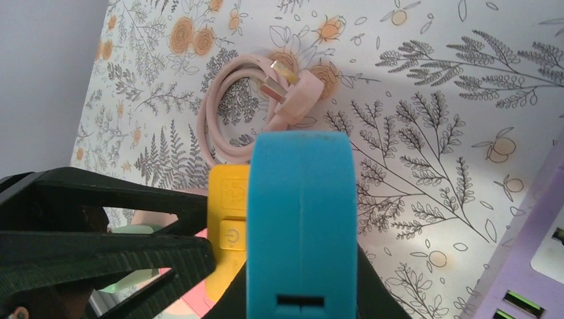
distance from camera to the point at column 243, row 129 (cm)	25
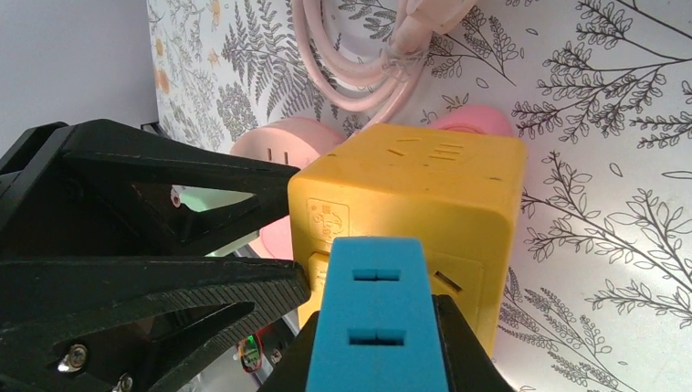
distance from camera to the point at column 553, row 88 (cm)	14
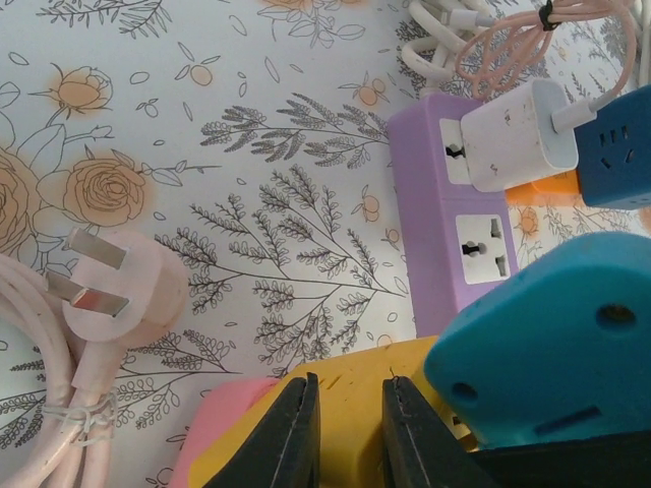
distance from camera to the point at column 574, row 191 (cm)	26
